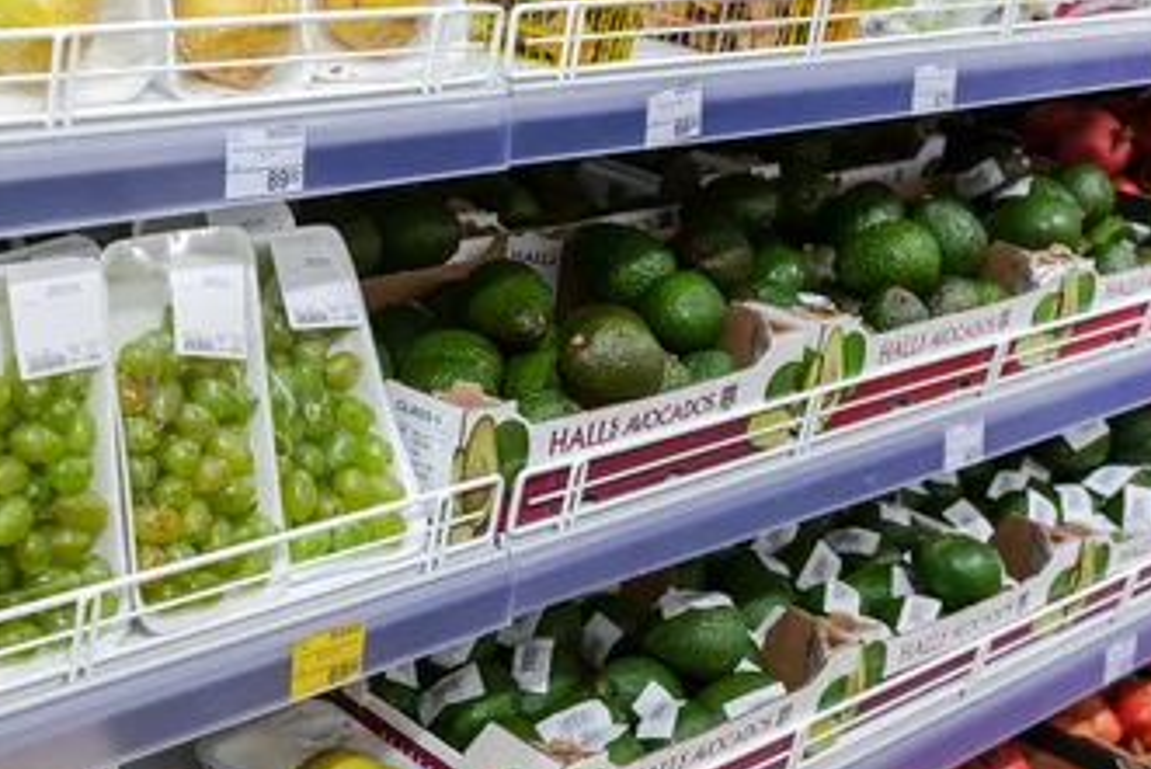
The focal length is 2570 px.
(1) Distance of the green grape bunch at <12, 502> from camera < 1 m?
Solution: no
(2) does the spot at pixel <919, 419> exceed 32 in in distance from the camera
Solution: yes
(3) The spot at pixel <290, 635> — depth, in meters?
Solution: Roughly 1.541 m from the viewpoint.
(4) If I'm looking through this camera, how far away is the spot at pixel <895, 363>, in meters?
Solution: It's 1.915 m away.
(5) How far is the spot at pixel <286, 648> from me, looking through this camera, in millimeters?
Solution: Somewhere near 1535 mm.
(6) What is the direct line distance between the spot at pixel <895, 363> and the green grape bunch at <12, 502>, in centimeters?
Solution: Around 74.3 cm, point to point.
